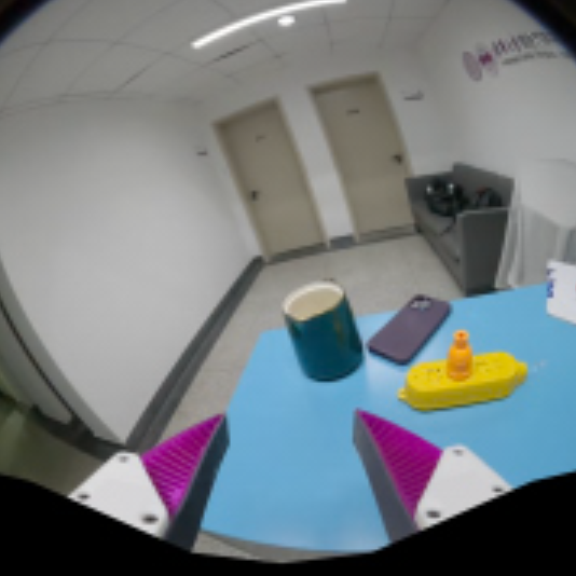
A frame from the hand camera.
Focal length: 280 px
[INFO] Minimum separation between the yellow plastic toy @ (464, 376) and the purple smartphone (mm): 56mm
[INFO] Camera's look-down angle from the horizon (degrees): 24°
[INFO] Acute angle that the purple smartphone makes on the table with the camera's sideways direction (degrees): 37°
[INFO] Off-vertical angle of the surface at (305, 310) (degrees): 87°
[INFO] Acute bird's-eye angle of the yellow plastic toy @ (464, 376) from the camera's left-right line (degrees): 15°
